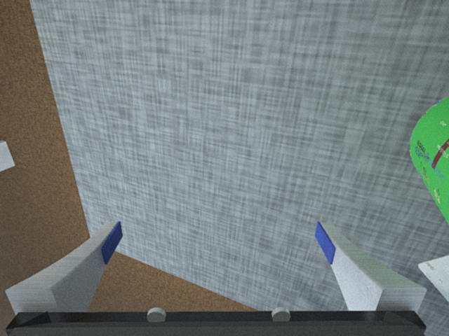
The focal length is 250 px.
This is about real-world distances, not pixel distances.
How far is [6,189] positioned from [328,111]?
2.25 meters

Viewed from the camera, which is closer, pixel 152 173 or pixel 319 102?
pixel 319 102

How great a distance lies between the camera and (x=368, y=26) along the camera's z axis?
0.17 metres

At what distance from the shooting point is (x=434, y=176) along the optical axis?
0.13 metres

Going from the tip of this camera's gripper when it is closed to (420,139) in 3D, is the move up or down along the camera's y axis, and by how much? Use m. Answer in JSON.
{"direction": "up", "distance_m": 0.047}

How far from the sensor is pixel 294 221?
25.2 centimetres

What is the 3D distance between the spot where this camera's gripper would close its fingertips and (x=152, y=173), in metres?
0.20

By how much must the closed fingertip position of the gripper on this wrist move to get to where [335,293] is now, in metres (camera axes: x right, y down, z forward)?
(0.121, 0.104, 0.149)

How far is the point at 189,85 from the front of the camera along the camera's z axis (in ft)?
0.76

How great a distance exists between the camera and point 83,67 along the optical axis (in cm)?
27.1

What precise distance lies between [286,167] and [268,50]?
99 mm

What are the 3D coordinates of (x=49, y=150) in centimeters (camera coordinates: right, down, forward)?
(-95.0, -9.7, 137.7)

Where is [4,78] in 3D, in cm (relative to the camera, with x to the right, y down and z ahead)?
(-109.7, -44.6, 126.6)

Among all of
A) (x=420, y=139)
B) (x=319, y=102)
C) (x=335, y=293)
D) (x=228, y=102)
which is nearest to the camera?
(x=420, y=139)

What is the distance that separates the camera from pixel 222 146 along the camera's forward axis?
24.6 cm

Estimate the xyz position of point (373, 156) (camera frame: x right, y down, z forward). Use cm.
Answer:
(11.7, -0.9, 19.9)

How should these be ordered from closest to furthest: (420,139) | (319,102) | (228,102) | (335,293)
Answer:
1. (420,139)
2. (319,102)
3. (228,102)
4. (335,293)

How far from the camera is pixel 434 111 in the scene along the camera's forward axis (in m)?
0.16

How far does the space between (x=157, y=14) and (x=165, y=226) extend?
0.24m

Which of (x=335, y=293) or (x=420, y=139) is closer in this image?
(x=420, y=139)

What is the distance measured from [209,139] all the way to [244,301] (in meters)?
0.23

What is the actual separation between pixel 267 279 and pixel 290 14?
0.888ft

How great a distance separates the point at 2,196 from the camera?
1.83m

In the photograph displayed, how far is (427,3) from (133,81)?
236 millimetres

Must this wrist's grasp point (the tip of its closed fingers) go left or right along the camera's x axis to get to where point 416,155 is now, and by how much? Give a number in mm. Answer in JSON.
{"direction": "right", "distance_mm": 128}

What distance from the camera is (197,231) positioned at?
31.1cm

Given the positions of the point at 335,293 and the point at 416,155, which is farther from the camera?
the point at 335,293
